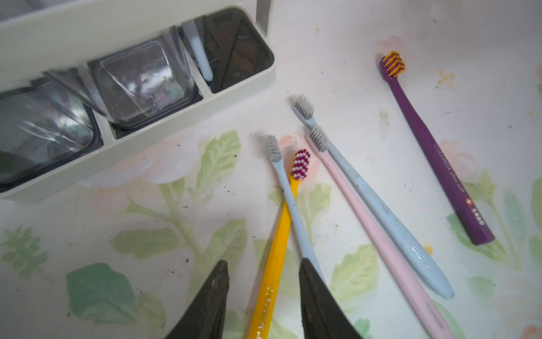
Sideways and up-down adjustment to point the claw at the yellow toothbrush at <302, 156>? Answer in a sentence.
Jog 31 mm to the right and 22 mm up.
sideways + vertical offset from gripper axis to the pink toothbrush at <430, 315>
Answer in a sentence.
You'd go 121 mm to the right and 68 mm down.
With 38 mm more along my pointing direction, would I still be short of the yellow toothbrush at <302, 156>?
Yes
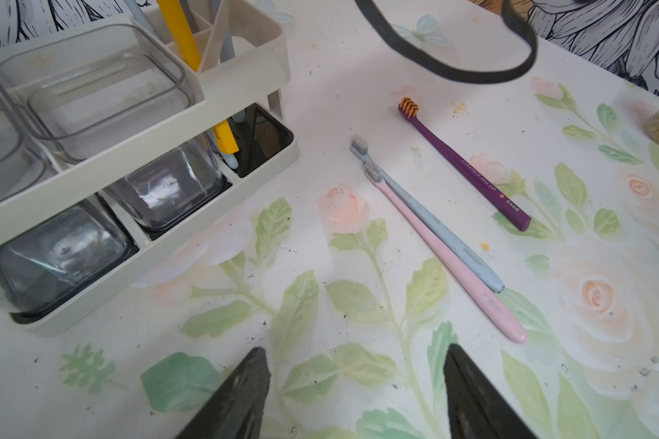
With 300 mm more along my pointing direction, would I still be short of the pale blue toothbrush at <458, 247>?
No
